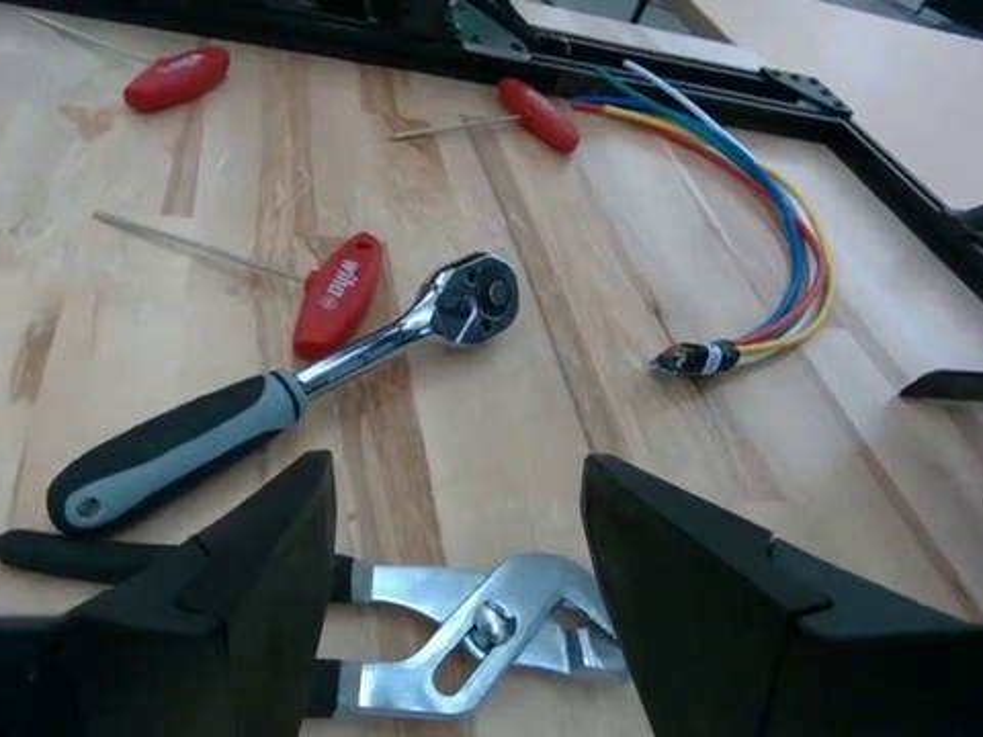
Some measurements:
vertical TCP jog to the pliers at (486, 629) in wrist frame:
8.5 centimetres down
fingertips to the pliers at (486, 629) along approach axis:
6.0 centimetres
sideways offset of the pliers at (486, 629) from fingertips:
1.4 centimetres to the right
